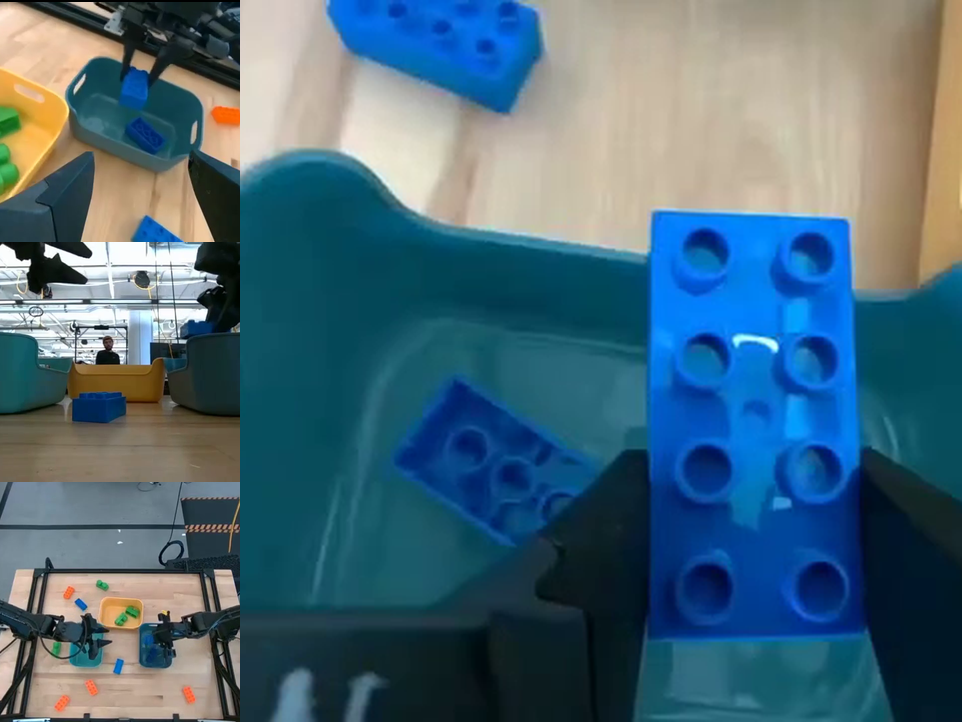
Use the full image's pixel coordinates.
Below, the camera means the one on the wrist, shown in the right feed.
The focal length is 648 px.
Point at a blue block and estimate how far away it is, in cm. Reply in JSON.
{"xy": [750, 402], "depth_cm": 9.3}
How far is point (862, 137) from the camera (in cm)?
23.7
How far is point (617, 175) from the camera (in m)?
0.23
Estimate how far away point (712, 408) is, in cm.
9.2
